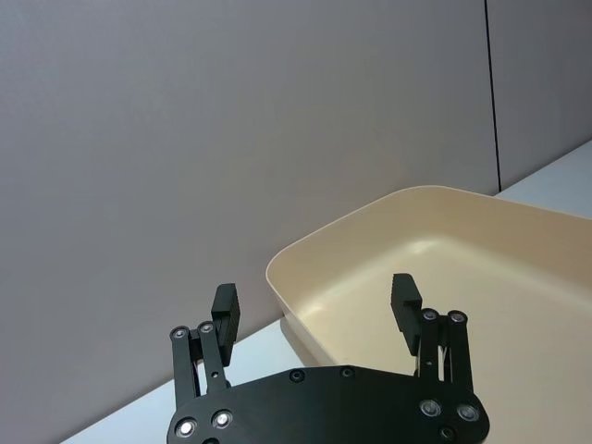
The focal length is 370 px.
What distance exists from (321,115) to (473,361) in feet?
0.92

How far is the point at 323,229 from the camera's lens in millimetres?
430

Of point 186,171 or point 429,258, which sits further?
point 429,258

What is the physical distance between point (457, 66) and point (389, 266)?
10.71 inches

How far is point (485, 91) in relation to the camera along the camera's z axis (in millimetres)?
497

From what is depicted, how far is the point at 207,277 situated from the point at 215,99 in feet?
0.59

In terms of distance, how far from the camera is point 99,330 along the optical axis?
34.7 cm

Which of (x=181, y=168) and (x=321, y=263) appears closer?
(x=181, y=168)

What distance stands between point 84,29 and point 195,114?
10.5 cm

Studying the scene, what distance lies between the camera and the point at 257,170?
0.38 metres

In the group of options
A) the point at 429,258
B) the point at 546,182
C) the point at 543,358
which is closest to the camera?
the point at 543,358

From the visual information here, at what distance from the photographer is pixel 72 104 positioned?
0.966ft

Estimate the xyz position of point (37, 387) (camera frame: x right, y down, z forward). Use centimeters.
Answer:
(-24.0, 15.8, 33.4)

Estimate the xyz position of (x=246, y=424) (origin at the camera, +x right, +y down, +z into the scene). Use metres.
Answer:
(-0.016, 0.063, 0.110)

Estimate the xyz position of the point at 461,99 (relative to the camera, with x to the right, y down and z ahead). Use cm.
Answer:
(21.8, -15.6, 48.2)

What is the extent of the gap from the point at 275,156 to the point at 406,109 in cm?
18.2

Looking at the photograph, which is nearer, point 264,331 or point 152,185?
point 152,185

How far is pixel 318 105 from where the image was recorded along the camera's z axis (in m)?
0.39

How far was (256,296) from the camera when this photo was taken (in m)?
0.42

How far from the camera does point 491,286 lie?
38.2cm

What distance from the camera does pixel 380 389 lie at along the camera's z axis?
0.384 ft

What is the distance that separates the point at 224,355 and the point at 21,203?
0.25 m

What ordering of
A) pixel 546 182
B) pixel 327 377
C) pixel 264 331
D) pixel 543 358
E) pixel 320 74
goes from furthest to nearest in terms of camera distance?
1. pixel 546 182
2. pixel 264 331
3. pixel 320 74
4. pixel 543 358
5. pixel 327 377
